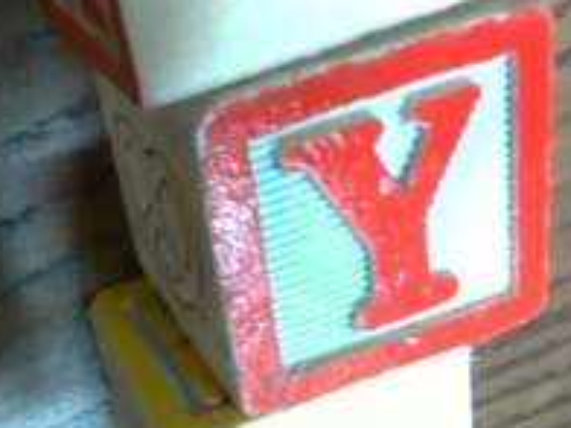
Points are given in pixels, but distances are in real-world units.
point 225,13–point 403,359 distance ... 4 centimeters
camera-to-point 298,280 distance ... 8 centimeters
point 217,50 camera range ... 7 centimeters
